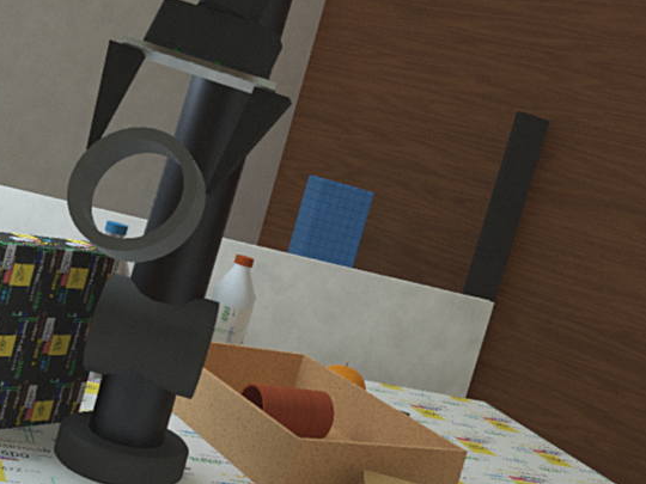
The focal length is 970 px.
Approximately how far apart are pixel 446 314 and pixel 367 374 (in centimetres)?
20.1

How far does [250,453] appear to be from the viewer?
1111 mm

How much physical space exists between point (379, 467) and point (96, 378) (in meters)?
0.434

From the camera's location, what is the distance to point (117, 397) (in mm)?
991

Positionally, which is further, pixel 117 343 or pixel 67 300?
pixel 67 300

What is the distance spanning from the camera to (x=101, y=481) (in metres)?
0.966

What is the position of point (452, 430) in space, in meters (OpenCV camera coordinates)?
(0.215, 0.313, 1.605)

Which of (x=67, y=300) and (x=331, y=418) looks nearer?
(x=67, y=300)

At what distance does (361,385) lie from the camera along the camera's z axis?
1.473m

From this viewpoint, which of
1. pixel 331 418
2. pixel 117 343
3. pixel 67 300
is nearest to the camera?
pixel 117 343

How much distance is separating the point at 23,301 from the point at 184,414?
1.018 feet

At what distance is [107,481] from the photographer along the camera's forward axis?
0.966 meters

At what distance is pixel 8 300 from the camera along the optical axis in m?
0.999

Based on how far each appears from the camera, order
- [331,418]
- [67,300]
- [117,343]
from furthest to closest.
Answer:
[331,418], [67,300], [117,343]

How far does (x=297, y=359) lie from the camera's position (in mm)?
1490

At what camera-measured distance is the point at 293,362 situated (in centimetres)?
148.8

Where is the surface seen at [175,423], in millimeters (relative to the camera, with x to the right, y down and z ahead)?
(-187, 230, 1228)

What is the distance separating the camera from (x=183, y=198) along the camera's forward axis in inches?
26.71

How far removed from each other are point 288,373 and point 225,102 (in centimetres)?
58.5

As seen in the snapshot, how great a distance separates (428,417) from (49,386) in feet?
2.492

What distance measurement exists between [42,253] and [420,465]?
502mm

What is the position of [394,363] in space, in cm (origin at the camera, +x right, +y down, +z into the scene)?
(14.0, 24.1, 191.5)
